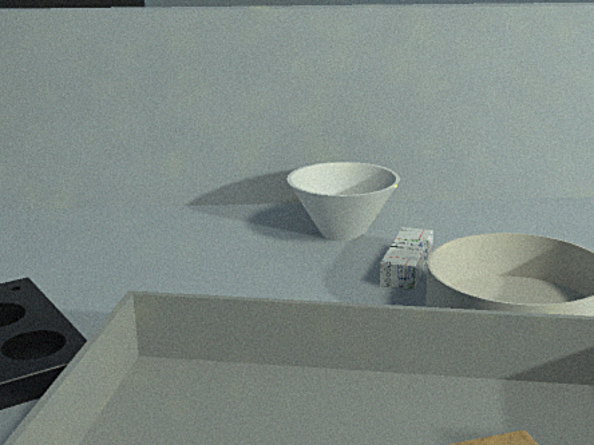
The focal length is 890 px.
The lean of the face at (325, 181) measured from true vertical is 30 degrees.
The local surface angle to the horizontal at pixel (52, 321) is 0 degrees.
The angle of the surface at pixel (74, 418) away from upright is 0 degrees.
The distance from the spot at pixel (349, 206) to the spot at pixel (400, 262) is 0.07 m.
